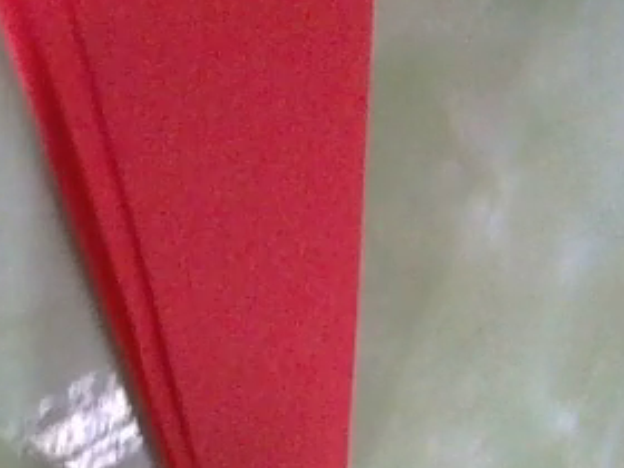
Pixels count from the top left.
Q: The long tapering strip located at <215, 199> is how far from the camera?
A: Approximately 0.084 m.
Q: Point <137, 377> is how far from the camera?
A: Approximately 0.079 m.
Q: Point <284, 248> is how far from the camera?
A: Approximately 0.090 m.
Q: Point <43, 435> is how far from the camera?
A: Approximately 0.073 m.
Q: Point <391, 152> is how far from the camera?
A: Approximately 0.098 m.
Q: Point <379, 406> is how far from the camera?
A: Approximately 0.100 m.
